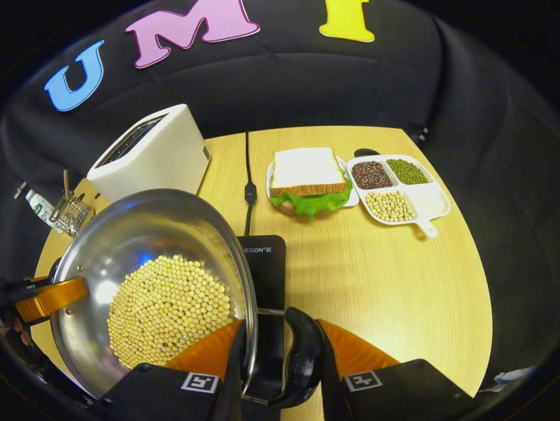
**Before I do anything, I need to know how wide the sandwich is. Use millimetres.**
Approx. 110 millimetres

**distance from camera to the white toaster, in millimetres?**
Approx. 243 millimetres

